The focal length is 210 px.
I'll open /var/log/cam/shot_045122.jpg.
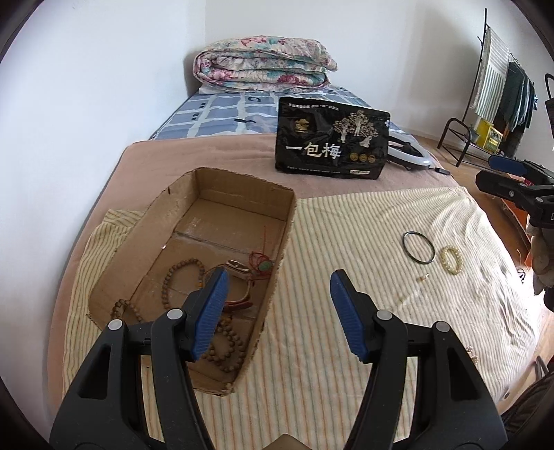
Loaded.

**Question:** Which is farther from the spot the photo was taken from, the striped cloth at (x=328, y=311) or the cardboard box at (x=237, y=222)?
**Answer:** the cardboard box

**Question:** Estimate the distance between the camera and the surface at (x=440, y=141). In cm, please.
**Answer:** 150.9 cm

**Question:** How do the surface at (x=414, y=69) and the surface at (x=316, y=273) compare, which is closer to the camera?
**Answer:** the surface at (x=316, y=273)

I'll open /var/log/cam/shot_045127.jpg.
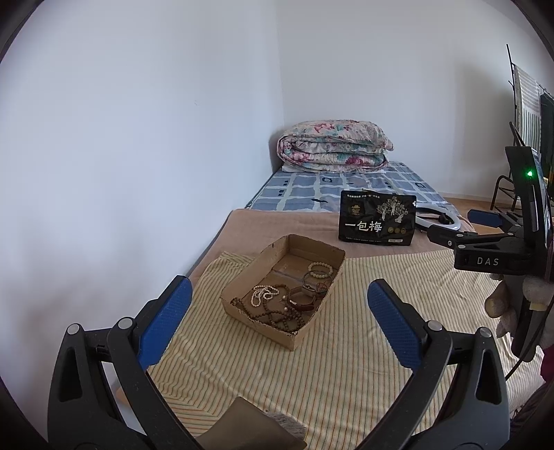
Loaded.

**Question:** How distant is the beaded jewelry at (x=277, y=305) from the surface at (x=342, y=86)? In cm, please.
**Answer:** 168.1 cm

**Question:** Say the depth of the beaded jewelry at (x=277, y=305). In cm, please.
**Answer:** 41.6 cm

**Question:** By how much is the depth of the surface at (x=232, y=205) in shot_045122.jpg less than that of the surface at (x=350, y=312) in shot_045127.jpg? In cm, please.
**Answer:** 5.5 cm

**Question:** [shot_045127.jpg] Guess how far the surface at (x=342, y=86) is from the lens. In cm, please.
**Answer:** 142.1 cm

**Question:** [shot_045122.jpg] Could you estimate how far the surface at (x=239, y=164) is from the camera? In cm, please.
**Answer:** 43.5 cm

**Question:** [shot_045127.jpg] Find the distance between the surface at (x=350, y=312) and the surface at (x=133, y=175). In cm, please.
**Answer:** 51.3 cm

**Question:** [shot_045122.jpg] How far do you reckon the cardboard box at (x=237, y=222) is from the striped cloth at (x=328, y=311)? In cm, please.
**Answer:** 17.7 cm

